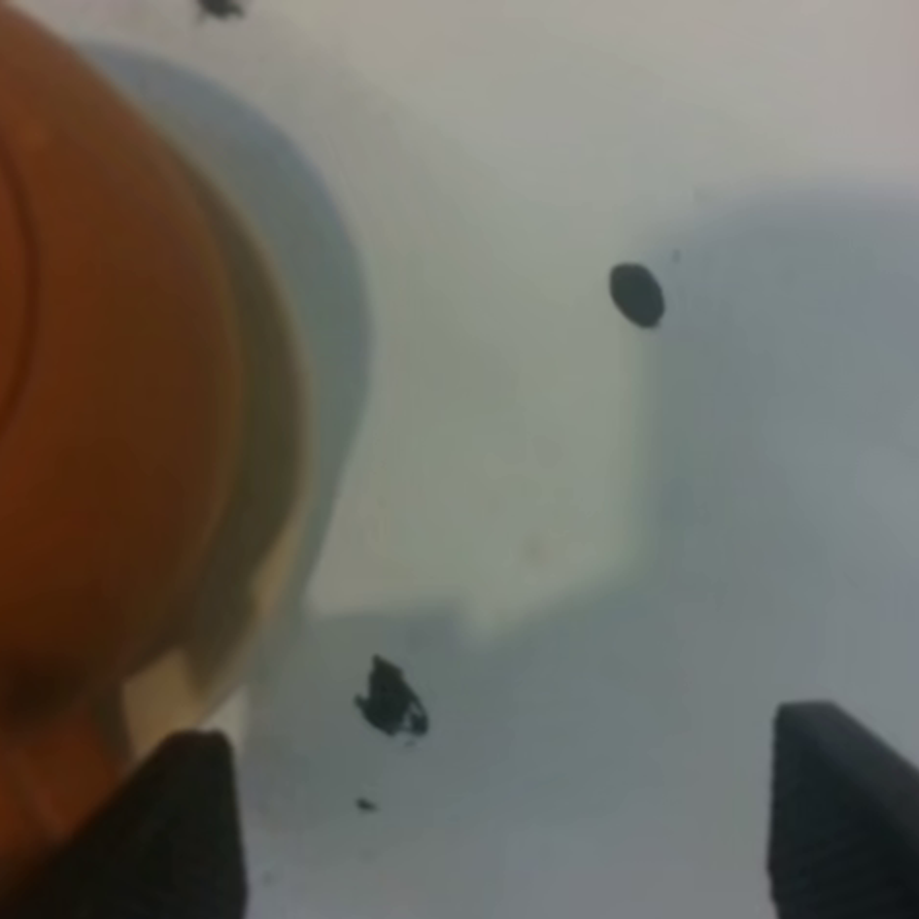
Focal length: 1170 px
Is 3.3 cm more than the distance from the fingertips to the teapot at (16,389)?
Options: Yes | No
No

